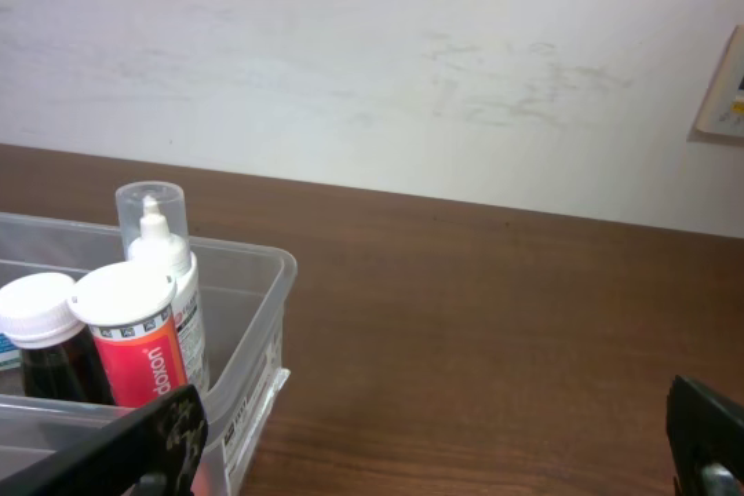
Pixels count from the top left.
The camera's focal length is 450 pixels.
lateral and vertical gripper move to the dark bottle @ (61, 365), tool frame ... left 15.4 centimeters, down 5.5 centimeters
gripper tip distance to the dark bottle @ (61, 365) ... 18.2 centimeters
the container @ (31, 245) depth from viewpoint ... 27.7 centimeters
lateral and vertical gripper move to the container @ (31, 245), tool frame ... left 24.4 centimeters, down 4.4 centimeters
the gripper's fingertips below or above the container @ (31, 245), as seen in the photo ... below
